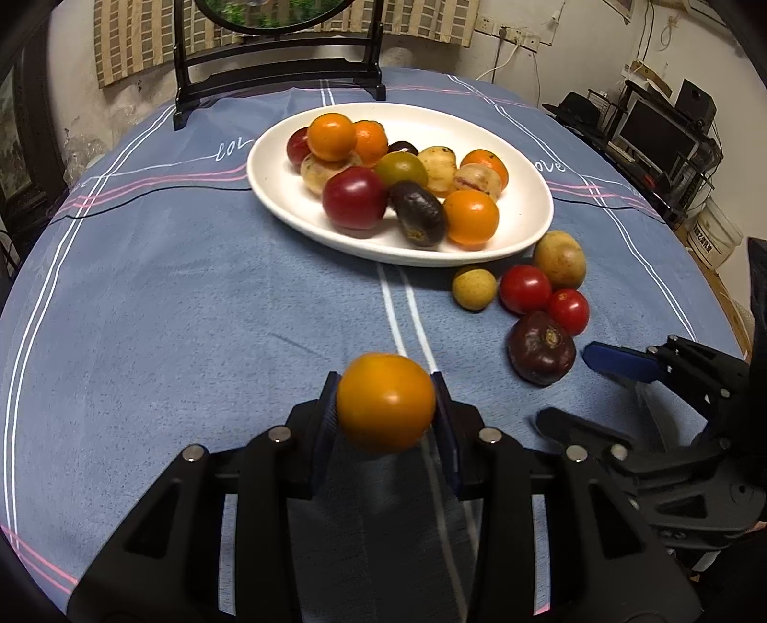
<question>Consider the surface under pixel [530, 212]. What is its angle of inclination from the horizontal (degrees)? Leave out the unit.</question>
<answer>50</answer>
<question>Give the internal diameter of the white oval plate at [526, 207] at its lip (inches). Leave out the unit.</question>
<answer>10</answer>
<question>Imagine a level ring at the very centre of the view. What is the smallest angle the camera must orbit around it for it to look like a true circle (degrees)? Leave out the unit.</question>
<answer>33</answer>
